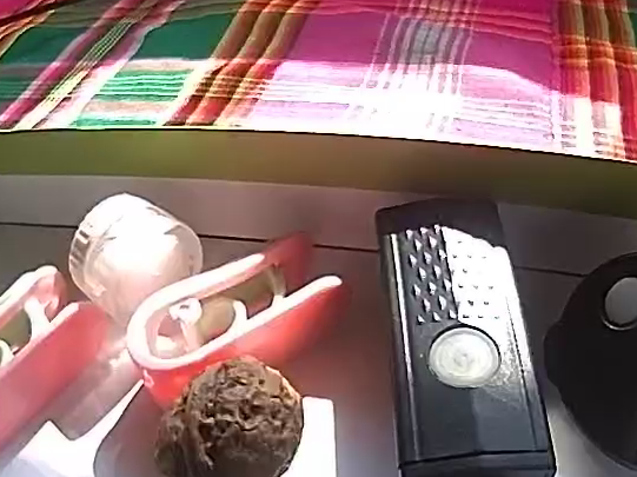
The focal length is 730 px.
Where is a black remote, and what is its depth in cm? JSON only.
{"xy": [471, 413], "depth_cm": 12.0}
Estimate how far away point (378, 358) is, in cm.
15.7
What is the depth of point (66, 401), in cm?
16.5
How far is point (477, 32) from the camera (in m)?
0.242
